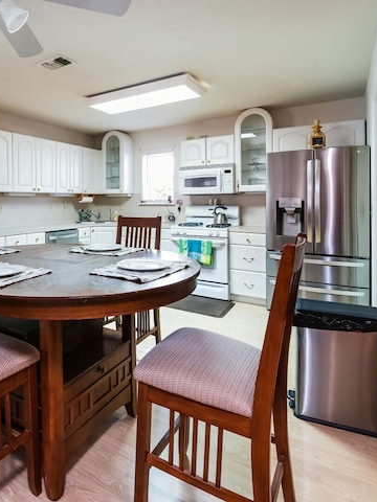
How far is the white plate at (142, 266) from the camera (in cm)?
155.0
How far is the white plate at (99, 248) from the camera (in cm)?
215.8
